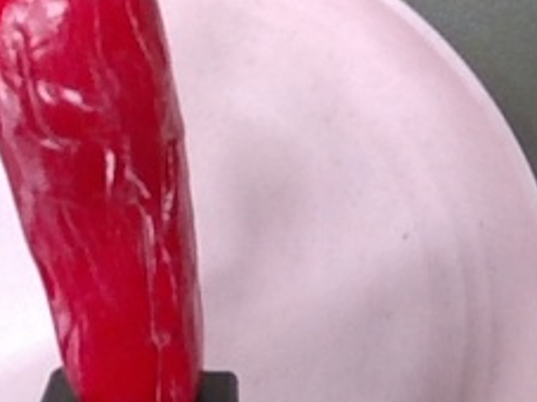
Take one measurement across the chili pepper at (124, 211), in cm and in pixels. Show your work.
Actual size: about 2.5 cm
Endpoints: (21, 229), (189, 201)
Size in the image = sqrt((189 - 21)^2 + (229 - 201)^2) = 170 px
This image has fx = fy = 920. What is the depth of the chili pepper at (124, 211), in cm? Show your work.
Depth = focal length * actual size / size in the image = 920 * 2.5 / 170 = 13.5 cm
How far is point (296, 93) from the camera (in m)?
0.217
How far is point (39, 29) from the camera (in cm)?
12.2
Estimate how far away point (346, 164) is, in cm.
21.7
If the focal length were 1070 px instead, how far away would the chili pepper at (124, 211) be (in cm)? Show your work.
Depth = focal length * actual size / size in the image = 1070 * 2.5 / 170 = 15.7 cm
